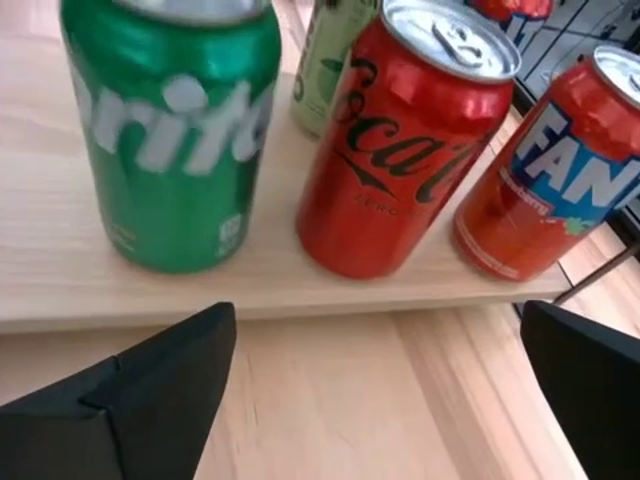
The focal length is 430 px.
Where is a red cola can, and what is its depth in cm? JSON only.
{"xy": [402, 147], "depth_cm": 15.7}
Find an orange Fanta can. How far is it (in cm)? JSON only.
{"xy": [560, 174], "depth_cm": 19.8}
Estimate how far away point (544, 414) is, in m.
0.270
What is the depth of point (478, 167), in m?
0.331
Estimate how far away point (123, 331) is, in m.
0.220
